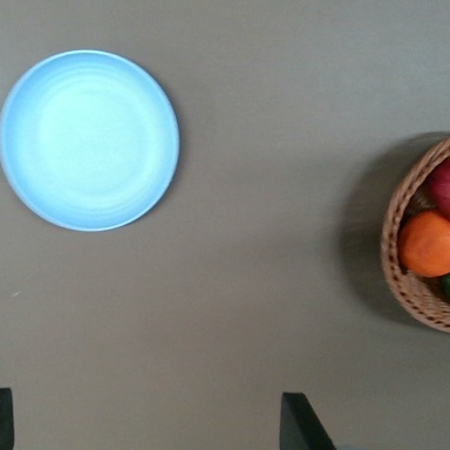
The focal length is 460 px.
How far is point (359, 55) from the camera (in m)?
0.52
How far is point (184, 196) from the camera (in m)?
0.55
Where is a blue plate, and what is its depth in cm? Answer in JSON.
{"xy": [87, 130], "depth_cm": 52.3}
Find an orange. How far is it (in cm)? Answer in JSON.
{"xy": [436, 244], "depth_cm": 49.0}
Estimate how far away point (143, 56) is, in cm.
51.1
